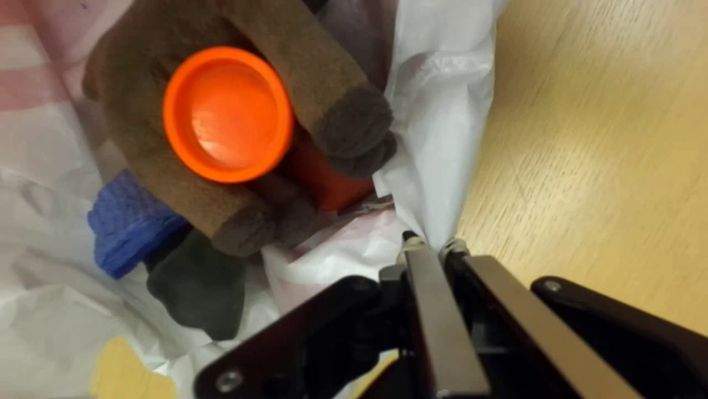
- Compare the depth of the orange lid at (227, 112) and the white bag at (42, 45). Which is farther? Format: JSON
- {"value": "white bag"}
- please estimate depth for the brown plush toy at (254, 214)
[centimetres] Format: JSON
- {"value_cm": 16.9}
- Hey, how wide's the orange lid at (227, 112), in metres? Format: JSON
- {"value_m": 0.049}
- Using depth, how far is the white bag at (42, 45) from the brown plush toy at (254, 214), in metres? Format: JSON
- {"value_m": 0.195}
